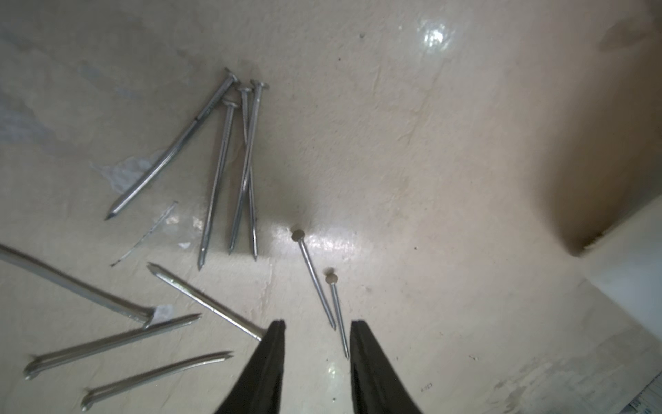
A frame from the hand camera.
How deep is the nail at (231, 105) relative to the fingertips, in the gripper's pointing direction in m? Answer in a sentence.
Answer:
For the fingertips to be even with the nail at (231, 105), the arm must advance 0.034 m.
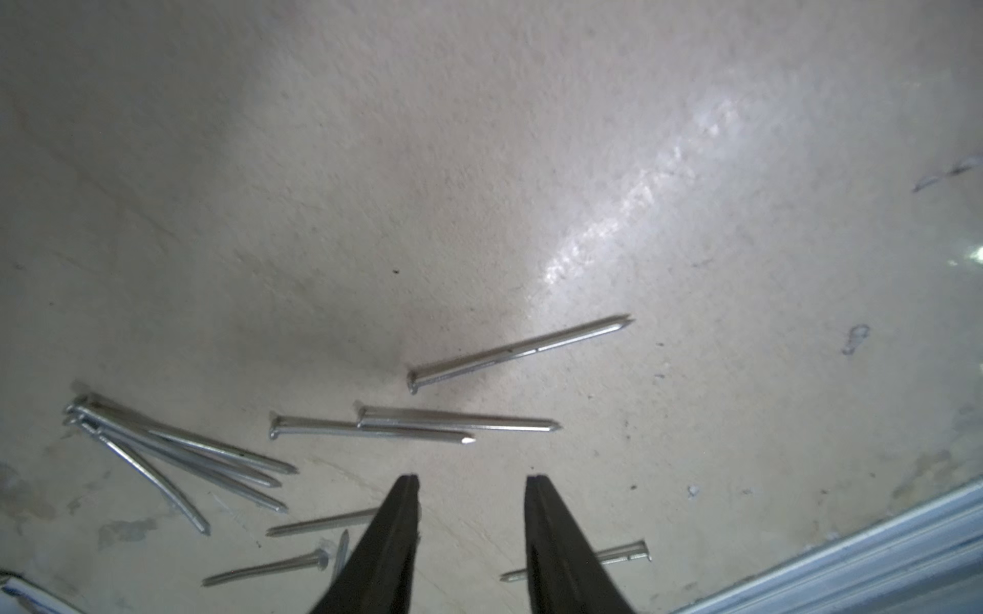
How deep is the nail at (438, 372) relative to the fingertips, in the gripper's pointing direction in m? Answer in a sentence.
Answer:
For the fingertips to be even with the nail at (438, 372), the arm must advance 0.032 m.
